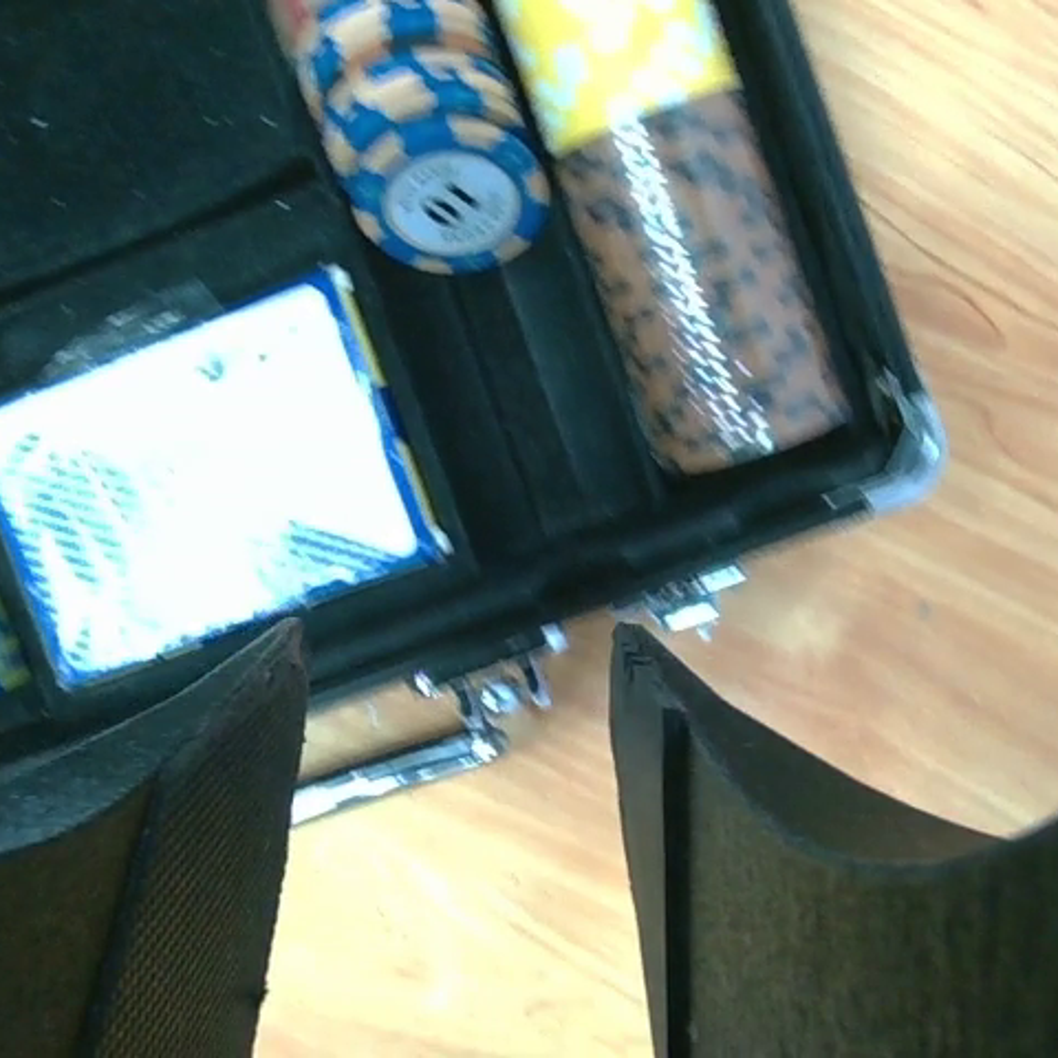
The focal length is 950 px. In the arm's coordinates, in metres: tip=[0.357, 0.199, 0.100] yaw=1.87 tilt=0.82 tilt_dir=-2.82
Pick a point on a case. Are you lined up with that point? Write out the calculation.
Case: pixel (78, 164)
Going straight down, the gripper lands at: (476, 608)
Offset right in the picture ≈ -0.096 m
Offset up in the picture ≈ 0.100 m
Picture right, in the arm's axes = (cos(yaw), sin(yaw)) = (cos(1.87), sin(1.87)) = (-0.295, 0.956)
Picture up, in the arm's axes = (-sin(yaw), cos(yaw)) = (-0.956, -0.295)
Move = offset right * picture right + offset up * picture up = -0.096 * (-0.295, 0.956) + 0.100 * (-0.956, -0.295) = (-0.067, -0.121) m
Target = tip + move = (0.357, 0.199) + (-0.067, -0.121) = (0.290, 0.078) m
Distance to move = sqrt((-0.067)^2 + (-0.121)^2) = 0.138 m
Lined up (within 0.02 m)? 0.138 >= 0.02, so no
